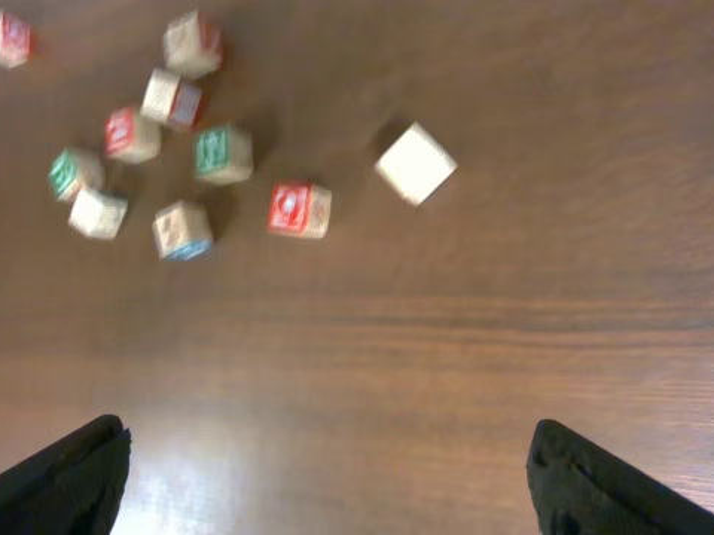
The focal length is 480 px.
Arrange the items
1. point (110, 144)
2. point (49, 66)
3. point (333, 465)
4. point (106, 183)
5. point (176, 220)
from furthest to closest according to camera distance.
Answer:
point (49, 66), point (106, 183), point (110, 144), point (176, 220), point (333, 465)

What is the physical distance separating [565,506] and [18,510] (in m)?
0.08

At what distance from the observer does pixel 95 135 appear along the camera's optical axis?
0.44 meters

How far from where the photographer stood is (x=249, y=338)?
365 millimetres

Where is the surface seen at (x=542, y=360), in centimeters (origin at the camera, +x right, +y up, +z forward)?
(10.8, -5.5, 29.0)

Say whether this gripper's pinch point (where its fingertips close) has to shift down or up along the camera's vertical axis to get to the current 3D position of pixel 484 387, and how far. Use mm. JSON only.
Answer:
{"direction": "down", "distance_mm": 39}

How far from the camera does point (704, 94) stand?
0.875 feet

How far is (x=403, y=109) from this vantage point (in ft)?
1.08

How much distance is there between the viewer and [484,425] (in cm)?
30.0

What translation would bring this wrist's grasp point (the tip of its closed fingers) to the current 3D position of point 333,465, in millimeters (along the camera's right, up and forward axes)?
(-10, -104, 241)

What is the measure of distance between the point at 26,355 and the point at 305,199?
35.9cm

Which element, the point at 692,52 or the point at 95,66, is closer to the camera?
the point at 692,52

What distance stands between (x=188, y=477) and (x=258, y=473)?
0.07m

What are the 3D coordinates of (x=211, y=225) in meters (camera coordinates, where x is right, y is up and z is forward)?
(-0.117, 0.034, 0.383)

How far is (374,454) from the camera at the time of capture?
12.80 inches

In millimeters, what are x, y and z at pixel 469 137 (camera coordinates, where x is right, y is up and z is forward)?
(71, 83, 311)

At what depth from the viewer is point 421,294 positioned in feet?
1.04

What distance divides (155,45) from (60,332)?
28.3cm

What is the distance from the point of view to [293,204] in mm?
321

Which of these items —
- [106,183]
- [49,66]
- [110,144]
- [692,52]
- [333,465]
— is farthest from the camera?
[49,66]

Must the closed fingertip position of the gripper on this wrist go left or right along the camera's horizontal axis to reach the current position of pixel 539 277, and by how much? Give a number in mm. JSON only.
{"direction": "right", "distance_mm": 114}

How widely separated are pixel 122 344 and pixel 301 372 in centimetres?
18.0

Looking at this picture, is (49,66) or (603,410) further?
(49,66)

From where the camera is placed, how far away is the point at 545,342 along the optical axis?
0.29m

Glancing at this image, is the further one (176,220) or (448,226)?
(176,220)

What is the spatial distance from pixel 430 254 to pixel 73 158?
0.32m

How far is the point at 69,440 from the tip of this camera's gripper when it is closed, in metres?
0.04
